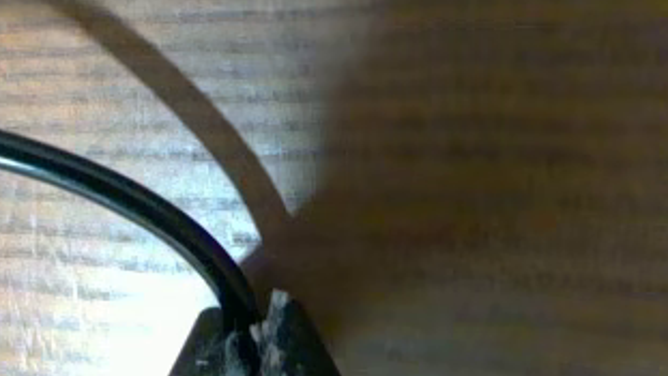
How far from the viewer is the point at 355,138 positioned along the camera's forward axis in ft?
0.286

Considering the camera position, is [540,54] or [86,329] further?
[86,329]

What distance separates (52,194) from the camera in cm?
9.8

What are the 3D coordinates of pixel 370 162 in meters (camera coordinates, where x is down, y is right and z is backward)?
(-0.003, 0.004, -0.088)

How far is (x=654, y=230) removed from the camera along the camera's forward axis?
84 mm

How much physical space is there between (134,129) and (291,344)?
0.115ft

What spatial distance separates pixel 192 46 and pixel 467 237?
42 millimetres

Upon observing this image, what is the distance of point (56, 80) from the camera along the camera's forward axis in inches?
3.63

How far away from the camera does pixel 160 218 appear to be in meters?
0.089

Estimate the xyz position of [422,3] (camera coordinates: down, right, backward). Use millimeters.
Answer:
(-21, 10, -81)

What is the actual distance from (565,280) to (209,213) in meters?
0.045

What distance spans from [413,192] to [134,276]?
0.042 metres

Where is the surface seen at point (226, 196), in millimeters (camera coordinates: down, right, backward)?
(1, -15, -92)

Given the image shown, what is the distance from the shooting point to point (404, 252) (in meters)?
0.090

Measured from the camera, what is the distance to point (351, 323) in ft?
0.310

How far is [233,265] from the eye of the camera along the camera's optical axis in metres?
0.092

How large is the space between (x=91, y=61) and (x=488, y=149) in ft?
0.172

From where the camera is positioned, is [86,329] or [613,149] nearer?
[613,149]

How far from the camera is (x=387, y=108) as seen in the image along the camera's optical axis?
85 millimetres

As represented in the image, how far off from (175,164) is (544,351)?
0.170ft
